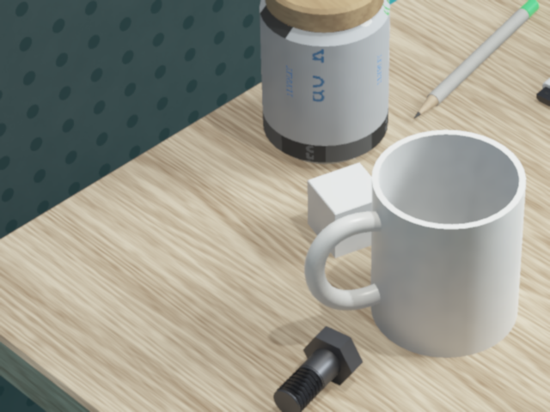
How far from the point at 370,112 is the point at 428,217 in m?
0.087

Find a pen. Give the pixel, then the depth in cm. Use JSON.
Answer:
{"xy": [479, 56], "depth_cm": 135.5}

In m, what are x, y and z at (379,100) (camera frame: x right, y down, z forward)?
(0.055, -0.055, 1.281)

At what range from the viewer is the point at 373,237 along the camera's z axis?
1.172 m

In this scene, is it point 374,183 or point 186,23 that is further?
point 186,23

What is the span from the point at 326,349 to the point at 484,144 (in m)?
0.126

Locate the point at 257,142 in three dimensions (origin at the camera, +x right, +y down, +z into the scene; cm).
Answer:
(-0.9, -3.4, 131.2)

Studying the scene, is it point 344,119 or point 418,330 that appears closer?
point 418,330

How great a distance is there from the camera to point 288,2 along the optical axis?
1.235 metres

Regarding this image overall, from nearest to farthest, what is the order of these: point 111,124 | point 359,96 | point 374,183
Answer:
point 374,183 → point 359,96 → point 111,124

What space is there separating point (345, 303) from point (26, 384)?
164 mm

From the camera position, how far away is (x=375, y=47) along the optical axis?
125.5 cm

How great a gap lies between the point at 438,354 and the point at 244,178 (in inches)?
6.60

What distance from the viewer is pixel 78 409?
1.173 meters

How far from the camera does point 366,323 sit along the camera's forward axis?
120.4cm

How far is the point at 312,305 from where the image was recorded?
1.214 meters

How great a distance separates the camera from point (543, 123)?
1.320m

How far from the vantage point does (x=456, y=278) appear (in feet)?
3.774
